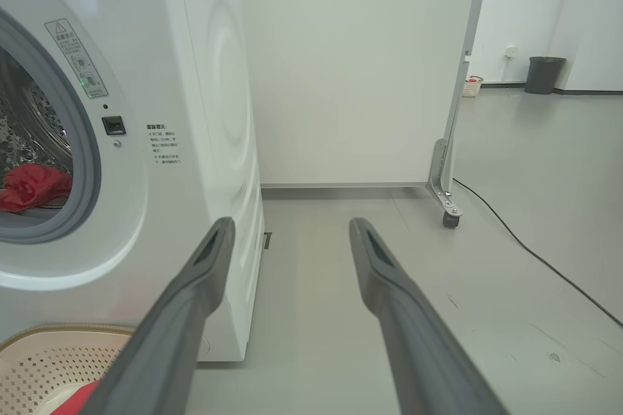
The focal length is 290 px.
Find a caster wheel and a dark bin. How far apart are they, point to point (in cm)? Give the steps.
Caster wheel: at (449, 219), depth ≈ 86.6 cm
Dark bin: at (545, 67), depth ≈ 262.0 cm
Gap in the image plane ≈ 247.8 cm
Depth gap = 262.0 - 86.6 = 175.4 cm
Straight-line distance = sqrt(gap in the image plane^2 + depth gap^2) = sqrt(247.8^2 + 175.4^2) = 303.6 cm
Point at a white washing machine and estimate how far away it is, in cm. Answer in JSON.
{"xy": [79, 79], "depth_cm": 29.6}
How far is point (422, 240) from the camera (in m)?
0.843
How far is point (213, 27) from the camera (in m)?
0.391
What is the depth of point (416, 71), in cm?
79.6
